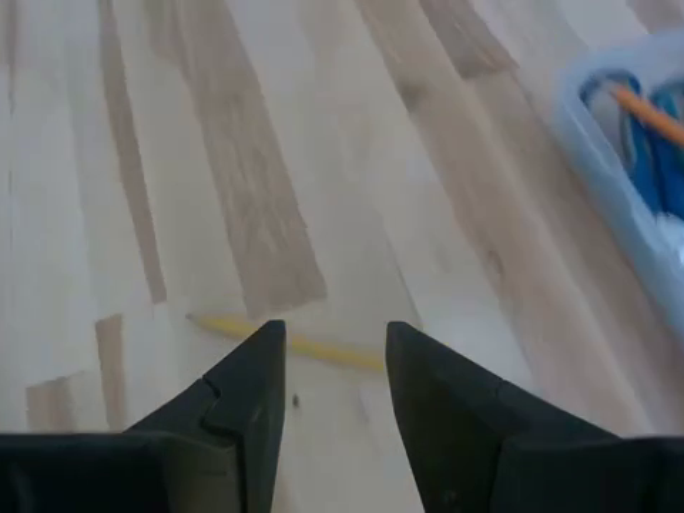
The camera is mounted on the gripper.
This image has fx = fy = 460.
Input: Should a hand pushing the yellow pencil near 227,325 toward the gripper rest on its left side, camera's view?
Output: yes
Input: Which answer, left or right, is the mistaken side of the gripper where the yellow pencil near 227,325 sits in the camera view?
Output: right
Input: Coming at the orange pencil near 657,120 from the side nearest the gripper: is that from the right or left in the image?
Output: left
